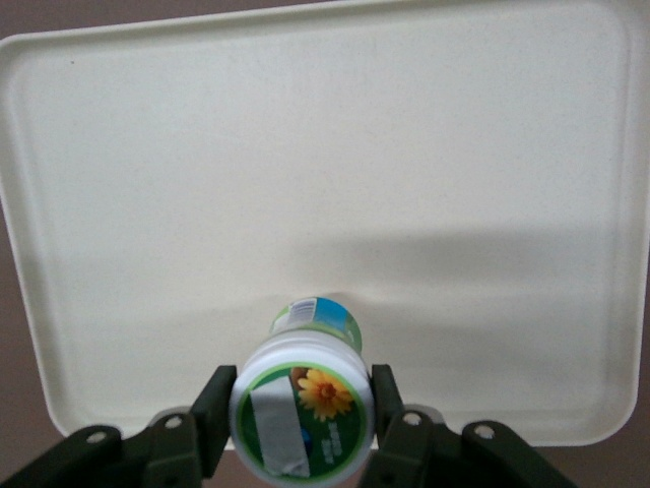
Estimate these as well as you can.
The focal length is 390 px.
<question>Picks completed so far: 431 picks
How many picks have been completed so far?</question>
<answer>431 picks</answer>
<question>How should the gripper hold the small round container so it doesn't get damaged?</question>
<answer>Grip its sides gently, without crushing</answer>
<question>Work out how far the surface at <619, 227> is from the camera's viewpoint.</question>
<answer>22.9 centimetres</answer>
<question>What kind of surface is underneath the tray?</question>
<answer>The tray rests on a plain brownish surface.</answer>
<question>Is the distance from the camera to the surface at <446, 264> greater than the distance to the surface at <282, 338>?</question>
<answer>yes</answer>
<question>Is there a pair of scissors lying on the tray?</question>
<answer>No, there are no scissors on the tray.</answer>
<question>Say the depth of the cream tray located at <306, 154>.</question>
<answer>23.5 centimetres</answer>
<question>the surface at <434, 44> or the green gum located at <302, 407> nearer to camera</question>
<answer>the green gum located at <302, 407></answer>
